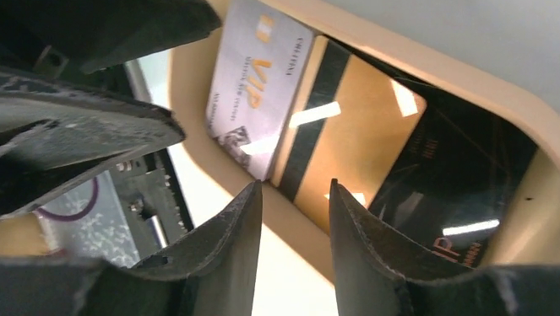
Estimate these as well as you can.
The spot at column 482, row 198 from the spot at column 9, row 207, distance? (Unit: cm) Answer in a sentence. The 3D distance between the spot at column 482, row 198 and the spot at column 9, row 207 comes to 16.9 cm.
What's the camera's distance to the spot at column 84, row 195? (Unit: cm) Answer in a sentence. The camera is separated from the spot at column 84, row 195 by 49.1 cm.
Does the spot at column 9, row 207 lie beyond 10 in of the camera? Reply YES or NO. NO.
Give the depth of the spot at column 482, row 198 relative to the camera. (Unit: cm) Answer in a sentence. In camera coordinates, the spot at column 482, row 198 has a depth of 12.4 cm.
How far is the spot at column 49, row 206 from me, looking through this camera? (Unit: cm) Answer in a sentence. The estimated depth of the spot at column 49, row 206 from the camera is 64.1 cm.
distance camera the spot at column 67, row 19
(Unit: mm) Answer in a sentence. From the lens, the spot at column 67, row 19 is about 143 mm away.
